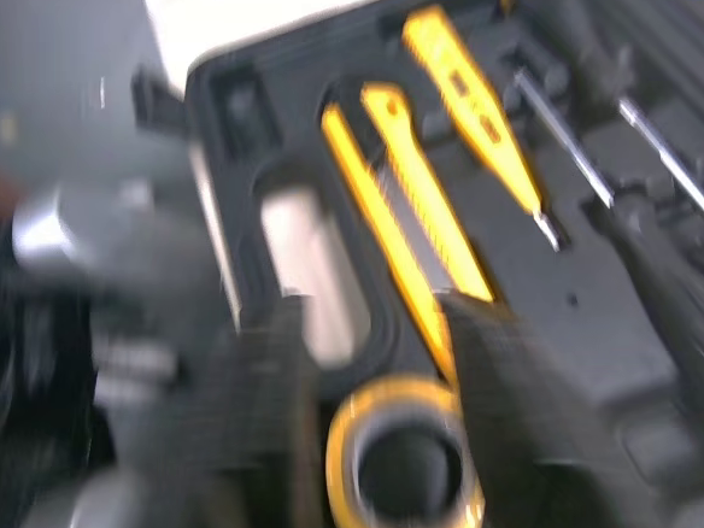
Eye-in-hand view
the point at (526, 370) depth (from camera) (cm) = 7
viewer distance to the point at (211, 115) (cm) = 20
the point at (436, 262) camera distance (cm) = 17
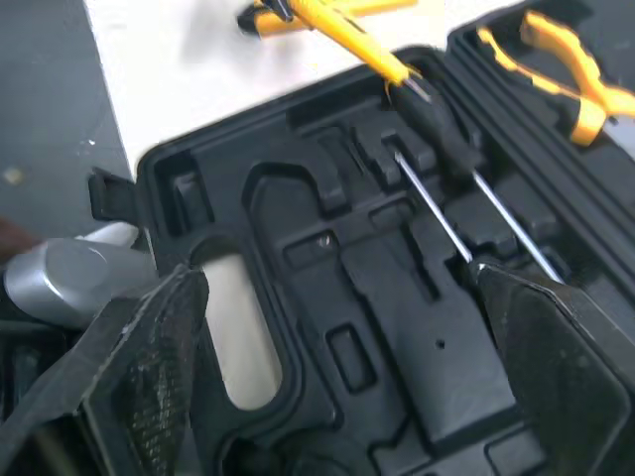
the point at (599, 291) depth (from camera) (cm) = 16
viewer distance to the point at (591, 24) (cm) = 22
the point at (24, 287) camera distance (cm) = 35
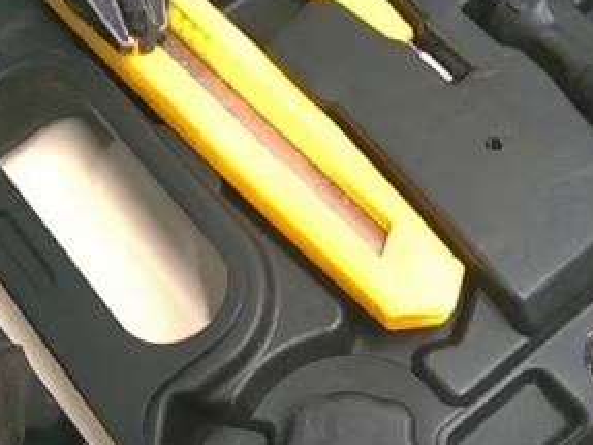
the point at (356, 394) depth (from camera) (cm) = 16
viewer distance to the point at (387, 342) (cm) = 18
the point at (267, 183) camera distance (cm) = 18
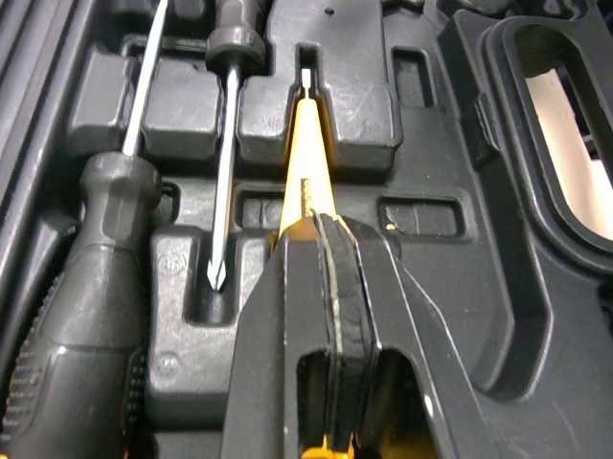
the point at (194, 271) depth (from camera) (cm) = 9
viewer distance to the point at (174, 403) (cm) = 8
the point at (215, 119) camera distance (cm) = 11
